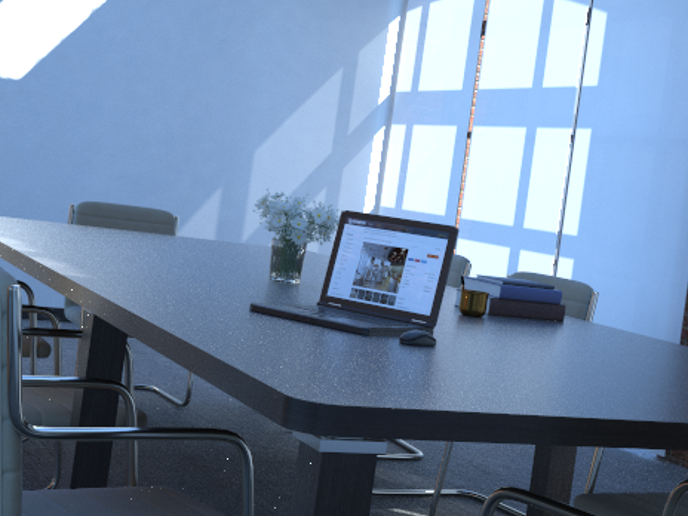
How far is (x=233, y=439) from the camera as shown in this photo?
2.68 m

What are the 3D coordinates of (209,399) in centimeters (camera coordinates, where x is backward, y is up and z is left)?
(-680, -72, 67)

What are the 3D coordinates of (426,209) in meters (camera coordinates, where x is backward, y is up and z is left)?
(-9.22, 0.34, -0.58)

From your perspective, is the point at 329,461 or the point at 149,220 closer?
the point at 329,461

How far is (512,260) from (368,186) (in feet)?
7.08

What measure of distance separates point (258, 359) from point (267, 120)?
724 cm

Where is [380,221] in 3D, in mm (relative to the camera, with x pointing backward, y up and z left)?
(-3507, 97, -98)

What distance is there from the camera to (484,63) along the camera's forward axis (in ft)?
28.4

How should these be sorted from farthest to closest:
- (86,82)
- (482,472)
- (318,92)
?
(318,92)
(86,82)
(482,472)

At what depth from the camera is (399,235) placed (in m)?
3.46

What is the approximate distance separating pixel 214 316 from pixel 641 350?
1.26 metres

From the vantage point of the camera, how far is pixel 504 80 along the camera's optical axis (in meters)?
8.38

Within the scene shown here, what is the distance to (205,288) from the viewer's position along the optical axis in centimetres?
385

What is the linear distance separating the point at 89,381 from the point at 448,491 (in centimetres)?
246

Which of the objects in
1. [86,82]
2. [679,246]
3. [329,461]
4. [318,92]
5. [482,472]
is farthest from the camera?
[318,92]

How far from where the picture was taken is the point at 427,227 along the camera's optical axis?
341cm

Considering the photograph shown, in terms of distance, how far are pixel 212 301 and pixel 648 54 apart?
13.8 ft

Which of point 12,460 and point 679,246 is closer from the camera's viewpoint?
point 12,460

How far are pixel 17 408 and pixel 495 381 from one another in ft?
2.94

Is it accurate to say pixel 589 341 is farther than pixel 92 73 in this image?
No

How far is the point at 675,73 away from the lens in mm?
6748

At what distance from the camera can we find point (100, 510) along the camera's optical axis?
9.39 feet

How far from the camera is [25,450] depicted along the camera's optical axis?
518cm
